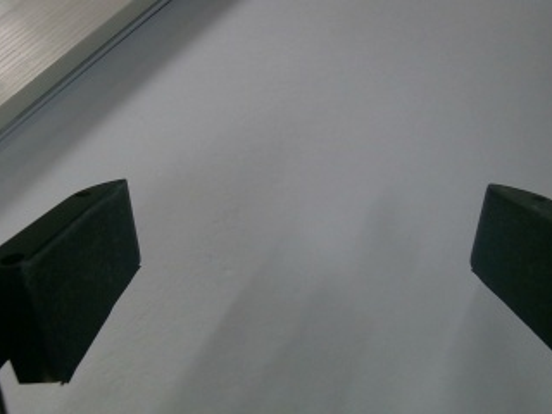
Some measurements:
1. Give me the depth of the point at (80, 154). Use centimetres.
Roughly 18.5 cm.
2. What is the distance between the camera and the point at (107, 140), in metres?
Roughly 0.187 m.
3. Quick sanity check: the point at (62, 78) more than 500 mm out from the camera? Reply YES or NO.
NO.
